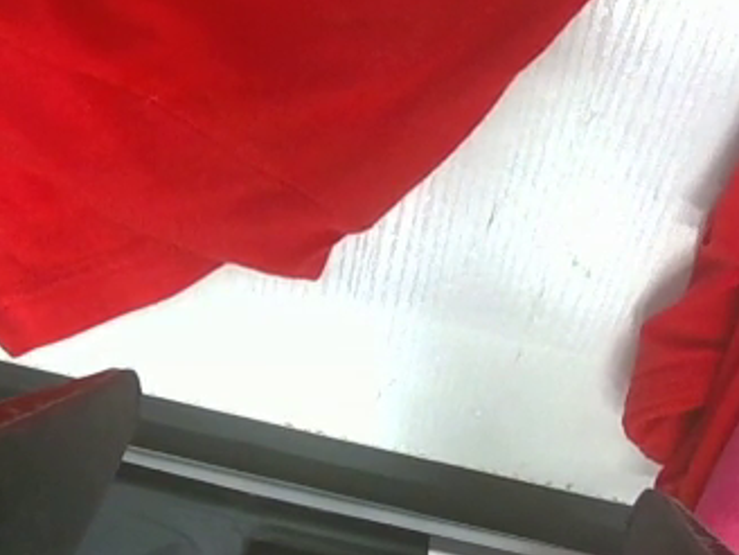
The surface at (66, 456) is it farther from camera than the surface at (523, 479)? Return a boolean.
False
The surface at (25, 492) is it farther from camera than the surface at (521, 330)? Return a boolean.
False
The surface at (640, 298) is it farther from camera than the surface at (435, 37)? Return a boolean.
True
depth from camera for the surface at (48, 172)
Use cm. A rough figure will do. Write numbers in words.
Twenty-four centimetres.
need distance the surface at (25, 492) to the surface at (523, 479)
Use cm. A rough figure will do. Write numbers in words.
Twenty-one centimetres.
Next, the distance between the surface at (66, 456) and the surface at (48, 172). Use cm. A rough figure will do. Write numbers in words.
Fourteen centimetres.
